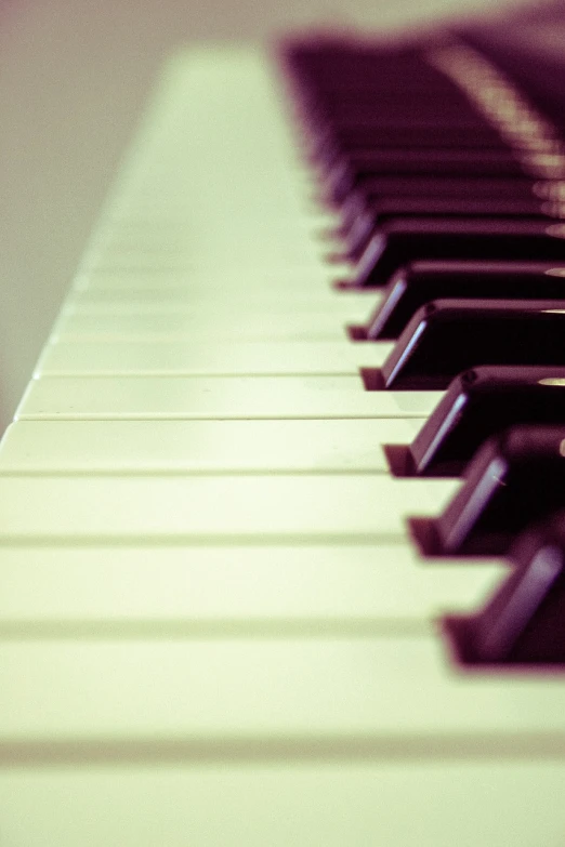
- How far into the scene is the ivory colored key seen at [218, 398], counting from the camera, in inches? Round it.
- 8 in
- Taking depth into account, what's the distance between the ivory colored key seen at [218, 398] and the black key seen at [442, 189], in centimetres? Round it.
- 10 cm
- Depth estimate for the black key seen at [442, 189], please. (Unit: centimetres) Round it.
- 28 cm
